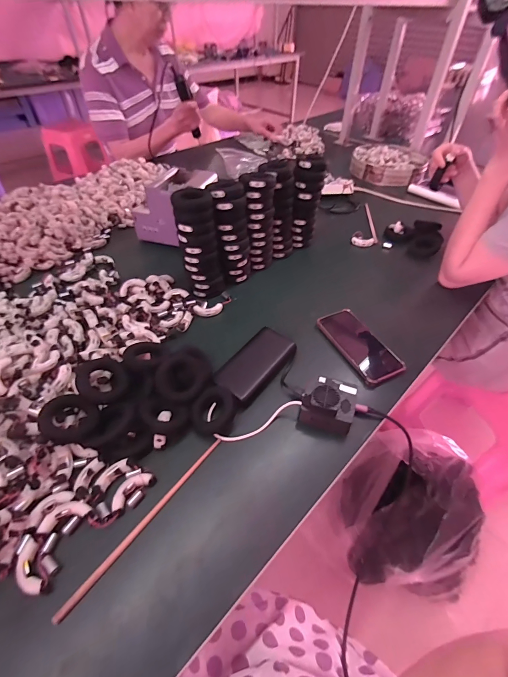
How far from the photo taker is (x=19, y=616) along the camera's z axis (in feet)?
1.083

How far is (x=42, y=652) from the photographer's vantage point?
32.2cm

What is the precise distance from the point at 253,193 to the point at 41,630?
2.245 feet

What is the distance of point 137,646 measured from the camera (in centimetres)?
32.8

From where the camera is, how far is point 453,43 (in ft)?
3.182

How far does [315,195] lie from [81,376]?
0.644 meters

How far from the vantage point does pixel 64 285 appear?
0.707m

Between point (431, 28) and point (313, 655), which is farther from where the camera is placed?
point (431, 28)

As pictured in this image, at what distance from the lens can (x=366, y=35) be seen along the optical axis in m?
1.153

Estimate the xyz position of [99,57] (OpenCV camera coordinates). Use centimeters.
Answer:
(-52.7, -95.8, 109.7)

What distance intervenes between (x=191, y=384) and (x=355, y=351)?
0.293m

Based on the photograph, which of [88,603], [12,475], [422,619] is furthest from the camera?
[422,619]

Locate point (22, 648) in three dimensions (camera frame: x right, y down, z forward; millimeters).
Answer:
(-233, 312, 325)

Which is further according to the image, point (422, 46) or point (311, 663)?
point (422, 46)

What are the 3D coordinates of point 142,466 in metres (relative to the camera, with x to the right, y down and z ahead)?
(-0.149, 0.171, 0.431)

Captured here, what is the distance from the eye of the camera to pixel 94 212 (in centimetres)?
86.5

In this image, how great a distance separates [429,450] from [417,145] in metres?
1.076

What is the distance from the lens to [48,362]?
0.497m

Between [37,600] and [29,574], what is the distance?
27 mm

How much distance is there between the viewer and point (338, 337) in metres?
0.600

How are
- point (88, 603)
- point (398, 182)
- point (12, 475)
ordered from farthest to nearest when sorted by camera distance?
point (398, 182) > point (12, 475) > point (88, 603)

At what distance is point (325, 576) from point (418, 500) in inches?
13.67

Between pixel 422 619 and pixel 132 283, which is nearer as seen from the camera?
pixel 132 283
